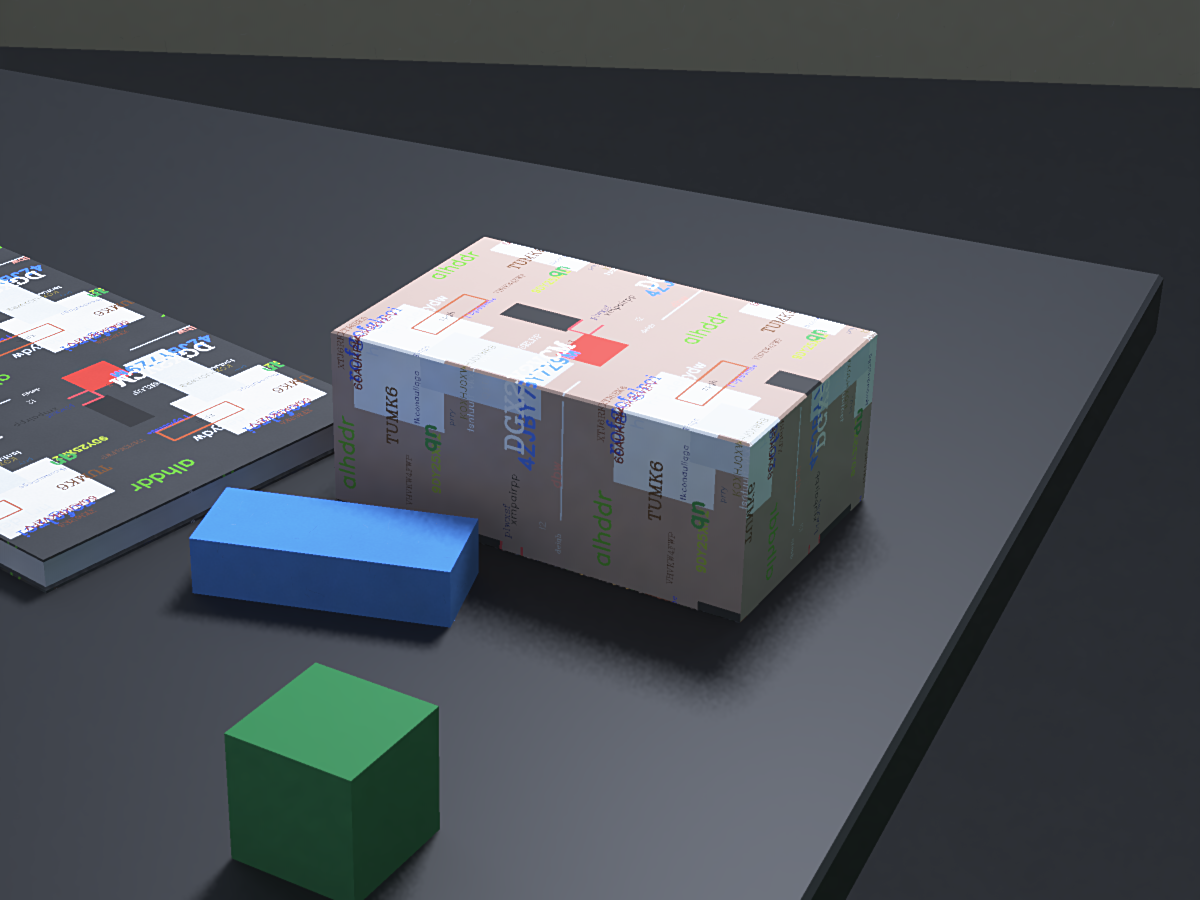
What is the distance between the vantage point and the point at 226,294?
1020mm

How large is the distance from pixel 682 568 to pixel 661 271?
0.910ft

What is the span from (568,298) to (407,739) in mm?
241

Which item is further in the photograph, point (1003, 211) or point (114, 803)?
point (1003, 211)

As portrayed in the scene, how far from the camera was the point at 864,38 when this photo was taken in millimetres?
3783

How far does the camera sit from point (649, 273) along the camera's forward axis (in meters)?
1.050

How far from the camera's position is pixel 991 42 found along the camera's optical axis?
377.8 cm

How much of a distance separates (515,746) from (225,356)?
0.877 ft

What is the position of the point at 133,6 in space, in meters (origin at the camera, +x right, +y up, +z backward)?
(-0.726, 0.690, -3.805)

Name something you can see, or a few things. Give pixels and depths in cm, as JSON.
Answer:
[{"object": "block", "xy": [335, 556], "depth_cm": 78.9}]

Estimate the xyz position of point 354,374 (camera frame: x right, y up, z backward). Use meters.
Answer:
(-0.084, 0.026, -0.837)

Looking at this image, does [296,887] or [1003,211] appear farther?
[1003,211]

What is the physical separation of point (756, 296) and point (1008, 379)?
4.78 inches

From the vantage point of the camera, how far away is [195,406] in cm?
89.9

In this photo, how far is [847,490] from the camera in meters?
0.857

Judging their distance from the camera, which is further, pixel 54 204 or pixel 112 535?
pixel 54 204

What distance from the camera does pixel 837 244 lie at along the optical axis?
1.083 m

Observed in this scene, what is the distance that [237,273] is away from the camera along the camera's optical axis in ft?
3.410
